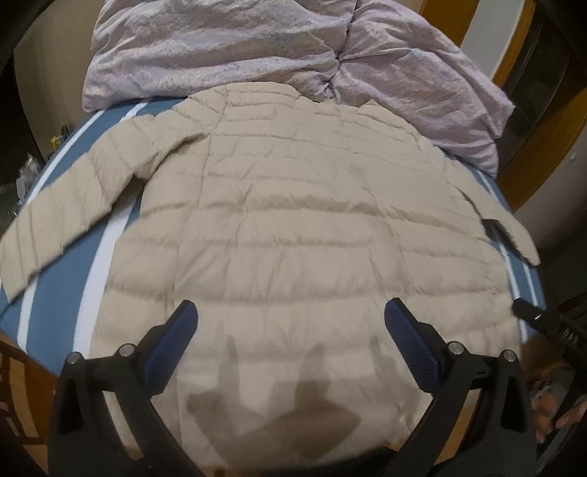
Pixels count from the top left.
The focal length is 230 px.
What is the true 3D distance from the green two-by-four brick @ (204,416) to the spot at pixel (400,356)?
no green two-by-four brick visible
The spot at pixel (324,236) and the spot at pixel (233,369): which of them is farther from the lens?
the spot at pixel (324,236)
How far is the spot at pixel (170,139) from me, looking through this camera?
23 cm
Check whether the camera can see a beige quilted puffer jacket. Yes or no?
yes
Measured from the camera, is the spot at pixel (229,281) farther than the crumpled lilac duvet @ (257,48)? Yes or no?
no
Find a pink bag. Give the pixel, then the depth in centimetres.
can't see any pink bag
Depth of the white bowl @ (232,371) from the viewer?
not in this picture
